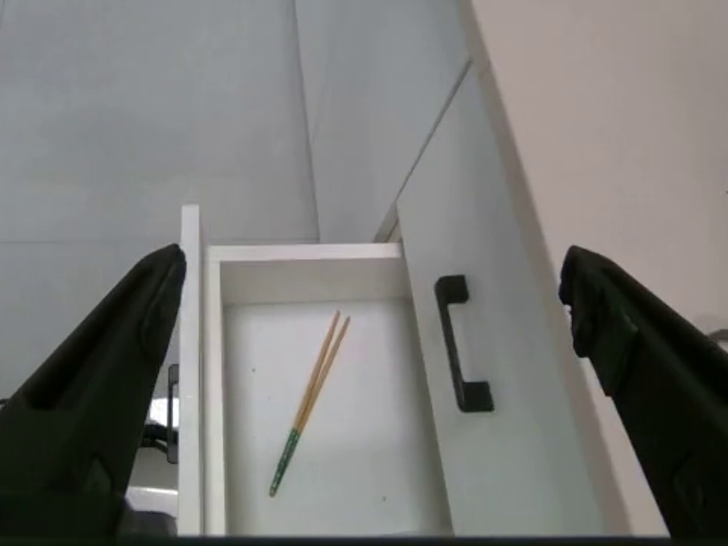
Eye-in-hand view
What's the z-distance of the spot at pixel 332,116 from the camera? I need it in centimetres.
90 centimetres.
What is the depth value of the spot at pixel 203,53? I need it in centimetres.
122 centimetres.
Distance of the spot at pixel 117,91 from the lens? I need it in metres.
1.14 metres.
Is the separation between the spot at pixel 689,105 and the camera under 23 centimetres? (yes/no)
No.
